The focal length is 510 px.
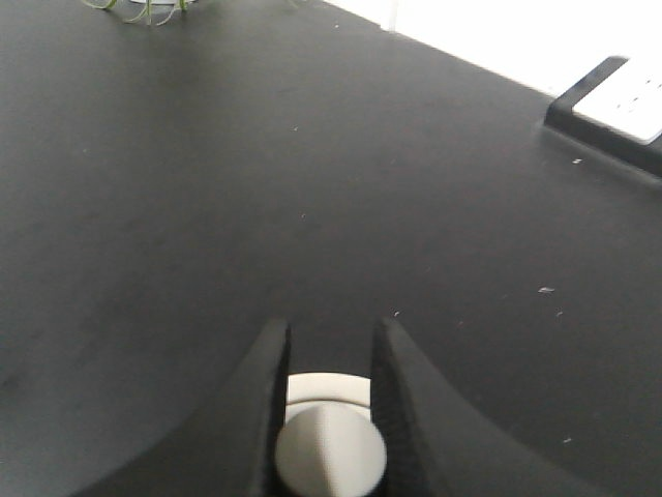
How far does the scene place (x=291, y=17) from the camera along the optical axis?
0.93 m

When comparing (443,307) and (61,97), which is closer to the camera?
(443,307)

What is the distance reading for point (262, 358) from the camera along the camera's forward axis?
0.318 ft

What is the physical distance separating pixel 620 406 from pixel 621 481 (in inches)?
1.77

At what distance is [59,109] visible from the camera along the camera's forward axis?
0.52 m

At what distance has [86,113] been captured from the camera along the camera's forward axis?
0.51m

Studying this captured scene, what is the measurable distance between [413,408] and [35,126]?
0.51 m

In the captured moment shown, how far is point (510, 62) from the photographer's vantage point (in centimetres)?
71.0

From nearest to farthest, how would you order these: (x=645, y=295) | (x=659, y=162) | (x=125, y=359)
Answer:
(x=125, y=359) < (x=645, y=295) < (x=659, y=162)

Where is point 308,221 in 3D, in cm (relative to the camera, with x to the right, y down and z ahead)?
(-1.6, -0.6, 38.0)

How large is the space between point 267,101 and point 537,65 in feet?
1.19

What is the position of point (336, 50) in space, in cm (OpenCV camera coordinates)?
(0.9, -26.9, 76.6)

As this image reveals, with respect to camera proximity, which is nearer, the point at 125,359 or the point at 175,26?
the point at 125,359

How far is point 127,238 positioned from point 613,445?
1.002 ft

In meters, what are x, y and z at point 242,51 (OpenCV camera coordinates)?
(-0.126, -0.254, 0.729)

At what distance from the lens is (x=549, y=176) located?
1.541 ft

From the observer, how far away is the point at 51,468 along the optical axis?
0.697 ft

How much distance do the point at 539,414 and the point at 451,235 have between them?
0.15m

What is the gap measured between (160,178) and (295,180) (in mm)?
109

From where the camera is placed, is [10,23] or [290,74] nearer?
[290,74]

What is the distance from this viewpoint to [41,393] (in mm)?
242

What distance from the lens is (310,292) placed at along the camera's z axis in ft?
1.03

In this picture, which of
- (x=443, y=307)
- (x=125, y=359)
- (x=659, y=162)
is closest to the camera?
(x=125, y=359)
